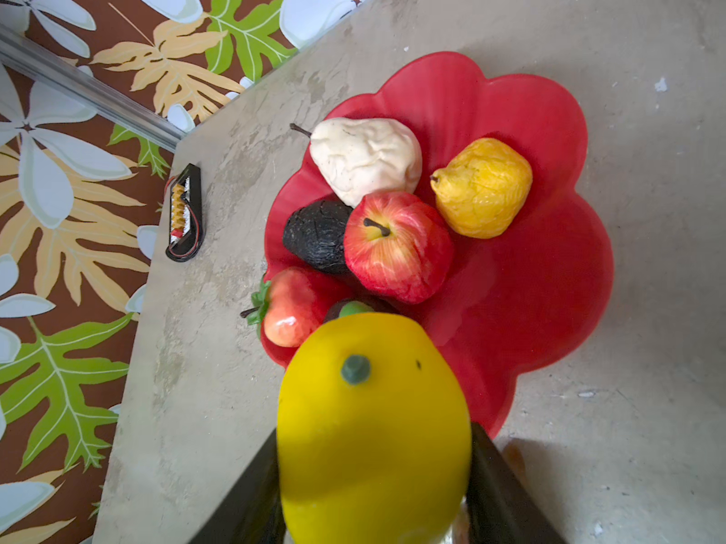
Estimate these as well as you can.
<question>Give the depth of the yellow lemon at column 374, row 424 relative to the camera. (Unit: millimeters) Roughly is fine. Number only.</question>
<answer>72</answer>
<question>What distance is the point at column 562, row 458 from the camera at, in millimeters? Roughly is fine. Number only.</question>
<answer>165</answer>
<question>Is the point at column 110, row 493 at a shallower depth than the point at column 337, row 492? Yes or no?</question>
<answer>No</answer>
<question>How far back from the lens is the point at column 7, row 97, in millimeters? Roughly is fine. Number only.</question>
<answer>485</answer>
